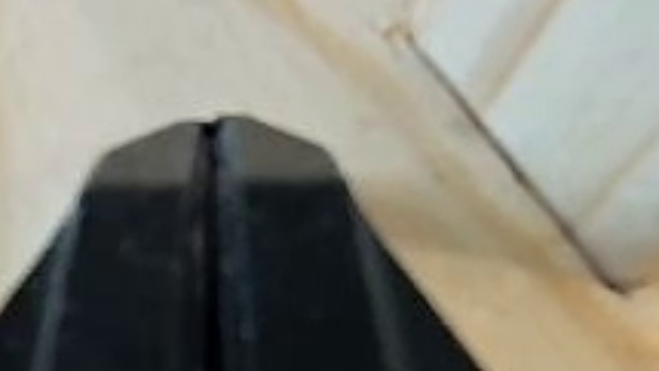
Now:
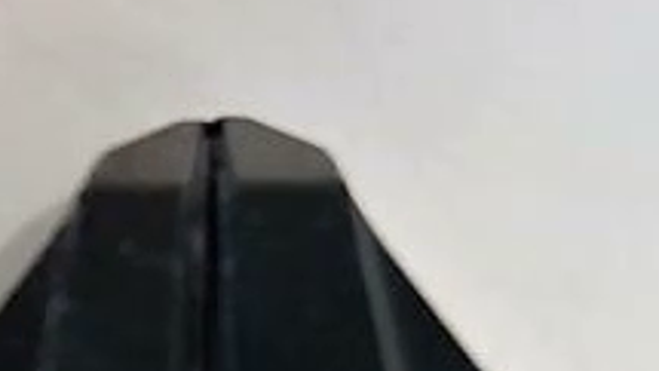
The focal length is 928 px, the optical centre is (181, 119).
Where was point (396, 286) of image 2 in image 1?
on the gripper
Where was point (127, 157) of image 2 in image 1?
on the gripper
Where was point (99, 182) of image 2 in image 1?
on the gripper
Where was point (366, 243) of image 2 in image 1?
on the gripper
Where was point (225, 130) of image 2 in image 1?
on the gripper
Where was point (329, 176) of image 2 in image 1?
on the gripper
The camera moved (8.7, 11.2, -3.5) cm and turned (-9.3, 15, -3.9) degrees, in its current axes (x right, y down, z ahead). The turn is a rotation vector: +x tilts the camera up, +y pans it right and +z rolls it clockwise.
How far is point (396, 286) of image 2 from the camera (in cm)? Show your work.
Match in image 1: it moves with the camera, so can't triangulate
Depth by eye ≈ 6.9 cm
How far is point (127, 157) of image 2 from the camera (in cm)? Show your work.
Match in image 1: it moves with the camera, so can't triangulate
Depth by eye ≈ 8.3 cm
